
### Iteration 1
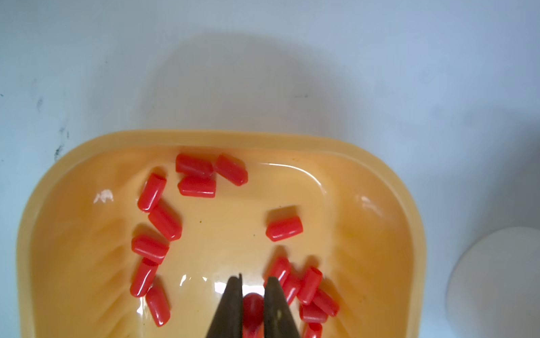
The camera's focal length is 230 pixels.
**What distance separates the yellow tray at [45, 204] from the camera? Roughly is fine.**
8 cm.


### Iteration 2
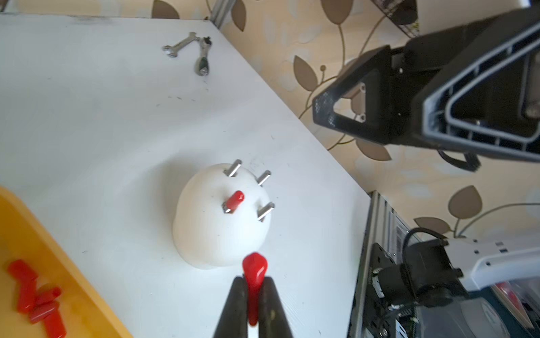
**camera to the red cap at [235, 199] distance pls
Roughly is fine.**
22 cm.

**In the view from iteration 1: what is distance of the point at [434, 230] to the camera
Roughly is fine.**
18 cm.

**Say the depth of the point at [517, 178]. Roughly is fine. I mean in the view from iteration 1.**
18 cm.

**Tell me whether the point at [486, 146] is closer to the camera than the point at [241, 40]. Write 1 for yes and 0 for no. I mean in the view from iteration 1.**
0

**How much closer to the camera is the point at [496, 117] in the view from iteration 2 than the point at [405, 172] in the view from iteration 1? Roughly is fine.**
3 cm.

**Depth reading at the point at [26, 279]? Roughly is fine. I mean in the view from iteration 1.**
9 cm.

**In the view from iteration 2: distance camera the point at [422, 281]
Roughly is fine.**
41 cm.

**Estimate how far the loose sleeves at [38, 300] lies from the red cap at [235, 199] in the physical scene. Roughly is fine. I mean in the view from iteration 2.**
19 cm.

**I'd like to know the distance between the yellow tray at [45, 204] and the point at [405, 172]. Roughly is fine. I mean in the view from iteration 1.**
20 cm.

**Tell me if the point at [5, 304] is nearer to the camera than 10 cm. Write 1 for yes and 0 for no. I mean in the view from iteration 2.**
0

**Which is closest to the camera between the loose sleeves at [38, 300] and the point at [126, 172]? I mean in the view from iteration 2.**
The loose sleeves at [38, 300].

